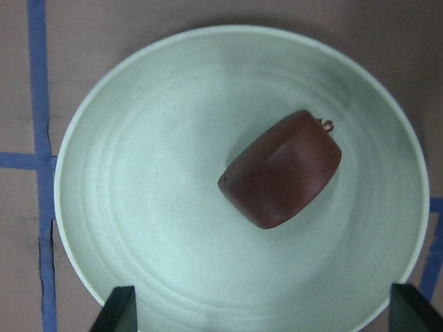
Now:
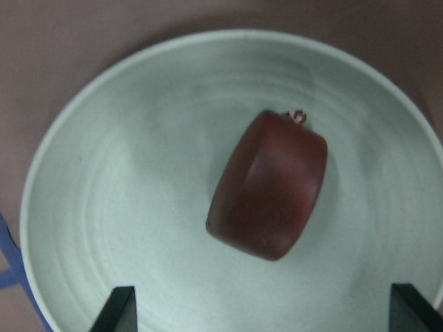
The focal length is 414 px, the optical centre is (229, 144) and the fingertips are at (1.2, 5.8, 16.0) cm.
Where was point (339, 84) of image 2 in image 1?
[369, 113]
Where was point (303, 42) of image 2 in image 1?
[359, 70]
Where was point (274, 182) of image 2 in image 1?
[292, 167]
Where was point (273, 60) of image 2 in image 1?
[327, 74]
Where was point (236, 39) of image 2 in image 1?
[309, 47]
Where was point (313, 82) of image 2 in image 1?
[349, 104]
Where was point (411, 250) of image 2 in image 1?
[368, 267]
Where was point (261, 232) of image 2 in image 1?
[265, 200]
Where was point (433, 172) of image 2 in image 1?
[413, 211]
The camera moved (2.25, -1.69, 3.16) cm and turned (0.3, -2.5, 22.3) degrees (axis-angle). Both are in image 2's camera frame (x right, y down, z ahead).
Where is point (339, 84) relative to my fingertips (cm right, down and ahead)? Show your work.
Same point in image 1: (369, 113)
Lens distortion: small
With the camera's turn undone = (369, 113) rotated by (-0.3, 2.5, -22.3) degrees = (367, 60)
Disparity in x = 367 - 339 = 28 px
Pixels from centre = 367 - 229 = 138 px
Depth = (focal length * move right - pixels from centre * move ahead) / disparity = (414 * 2.25 - 138 * 3.16) / 28 = (931.5 - 436.08) / 28 = 495.42 / 28 = 17.7 cm
Right of the camera = (x - centre x) * depth / focal length = (339 - 229) * 17.7 / 414 = 4.7 cm
Down from the camera = (y - centre y) * depth / focal length = (84 - 144) * 17.7 / 414 = -2.6 cm
From the fingertips = (right, down, depth) - fingertips = (4.7, -2.6, 17.7) - (1.2, 5.8, 16.0) = (3.5, -8.4, 1.7) cm
Between the fingers? no
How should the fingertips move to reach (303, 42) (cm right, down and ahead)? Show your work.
Same point in image 1: (359, 70)
Lens distortion: small
With the camera's turn undone = (359, 70) rotated by (-0.3, 2.5, -22.3) degrees = (340, 23)
Disparity in x = 340 - 303 = 37 px
Pixels from centre = 340 - 229 = 111 px
Depth = (focal length * move right - pixels from centre * move ahead) / disparity = (414 * 2.25 - 111 * 3.16) / 37 = (931.5 - 350.76) / 37 = 580.74 / 37 = 15.7 cm
Right of the camera = (x - centre x) * depth / focal length = (303 - 229) * 15.7 / 414 = 2.8 cm
Down from the camera = (y - centre y) * depth / focal length = (42 - 144) * 15.7 / 414 = -3.9 cm
From the fingertips = (right, down, depth) - fingertips = (2.8, -3.9, 15.7) - (1.2, 5.8, 16.0) = (1.6, -9.7, -0.3) cm
Between the fingers? no
